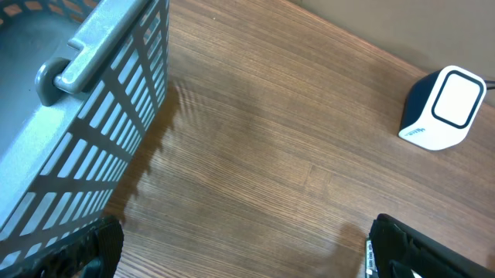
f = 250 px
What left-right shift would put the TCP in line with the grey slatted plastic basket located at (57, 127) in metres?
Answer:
0.081 meters left
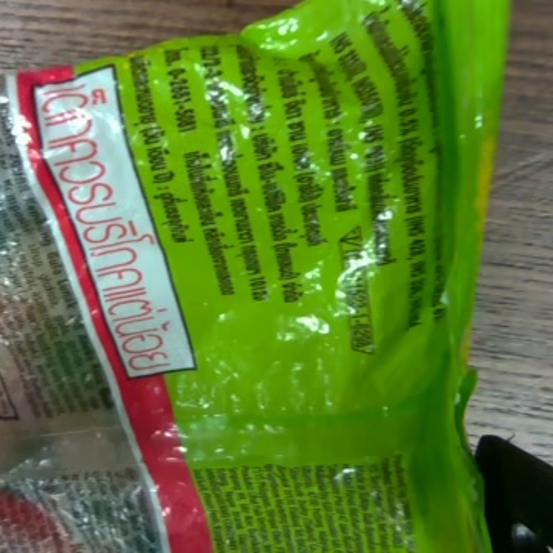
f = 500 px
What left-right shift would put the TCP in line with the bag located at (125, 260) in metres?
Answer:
0.018 meters left
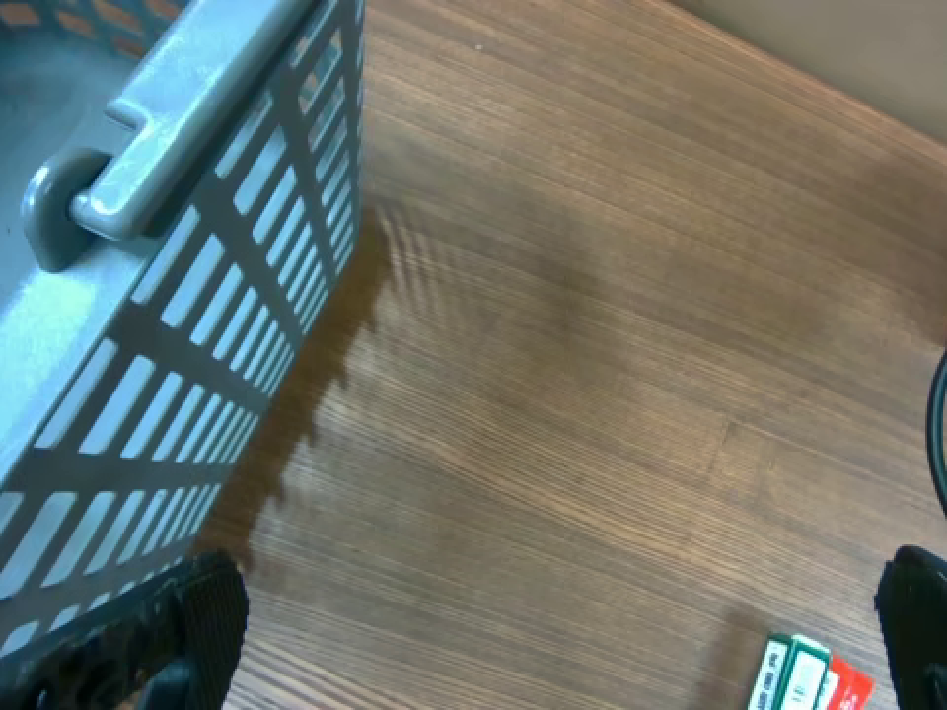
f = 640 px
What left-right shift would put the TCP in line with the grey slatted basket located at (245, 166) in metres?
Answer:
0.083 meters left
